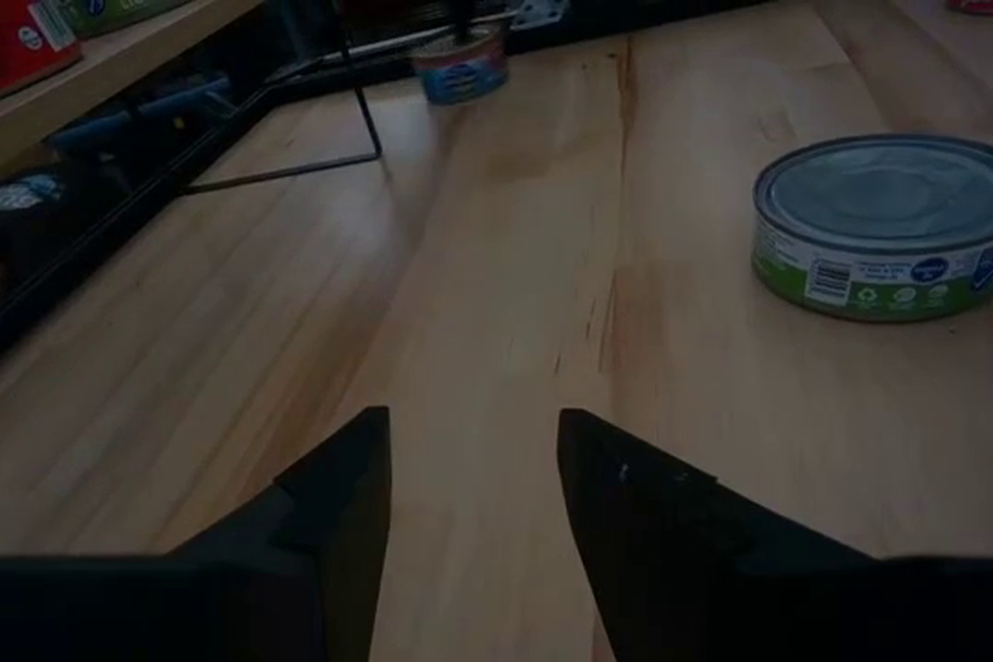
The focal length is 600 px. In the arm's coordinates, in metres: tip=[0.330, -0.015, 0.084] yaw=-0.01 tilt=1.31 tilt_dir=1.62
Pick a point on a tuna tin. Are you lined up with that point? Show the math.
Tuna tin: pixel (887, 225)
Spot straight below the gripper: below the image
Gap right in the image ≈ 0.141 m
Gap up in the image ≈ 0.109 m
Image right, in the arm's axes = (cos(yaw), sin(yaw)) = (cos(-0.01), sin(-0.01)) = (1.000, -0.010)
Image up, in the arm's axes = (-sin(yaw), cos(yaw)) = (0.010, 1.000)
Move = gap right × image right + gap up × image up = 0.141 × (1.000, -0.010) + 0.109 × (0.010, 1.000) = (0.142, 0.108) m
New position = tip + move = (0.330, -0.015) + (0.142, 0.108) = (0.472, 0.093) m
Distance to move = √(0.142² + 0.108²) = 0.178 m
Lined up (within 0.02 m)? 0.178 ≥ 0.02, so no
